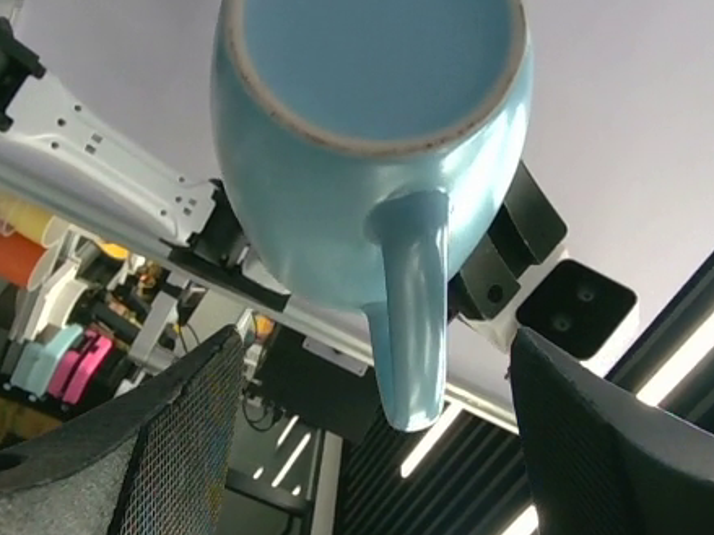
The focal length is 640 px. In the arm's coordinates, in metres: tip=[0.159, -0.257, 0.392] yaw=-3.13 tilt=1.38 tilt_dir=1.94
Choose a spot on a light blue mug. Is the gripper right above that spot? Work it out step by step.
Light blue mug: at (374, 47)
Going straight down, the gripper lands at: (374, 325)
Error right in the image ≈ 0.057 m
Error up in the image ≈ 0.002 m
Image right, in the arm's axes = (cos(yaw), sin(yaw)) = (cos(-3.13), sin(-3.13)) = (-1.000, -0.012)
Image up, in the arm's axes = (-sin(yaw), cos(yaw)) = (0.012, -1.000)
Move = error right * image right + error up * image up = 0.057 * (-1.000, -0.012) + 0.002 * (0.012, -1.000) = (-0.057, -0.003) m
Target = tip + move = (0.159, -0.257) + (-0.057, -0.003) = (0.102, -0.260) m
Distance to move = sqrt((-0.057)^2 + (-0.003)^2) = 0.057 m
Lined up (within 0.02 m)? 0.057 >= 0.02, so no
